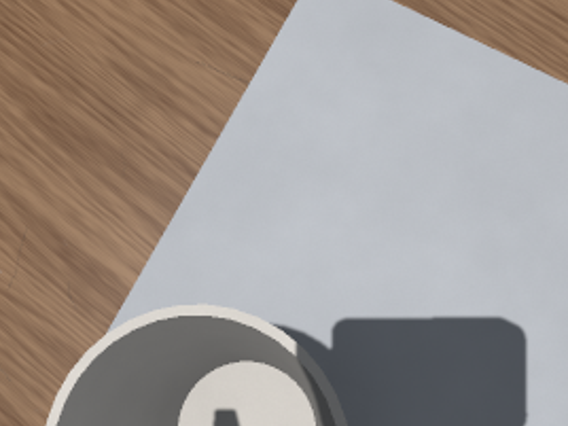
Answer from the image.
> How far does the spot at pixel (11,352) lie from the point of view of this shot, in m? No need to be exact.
0.26
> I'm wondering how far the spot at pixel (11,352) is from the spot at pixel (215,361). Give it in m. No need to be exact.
0.09
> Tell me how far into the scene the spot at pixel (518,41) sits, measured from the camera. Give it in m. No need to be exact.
0.26
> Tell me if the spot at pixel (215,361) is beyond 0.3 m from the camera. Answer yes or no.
No.
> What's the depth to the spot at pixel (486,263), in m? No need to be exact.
0.24
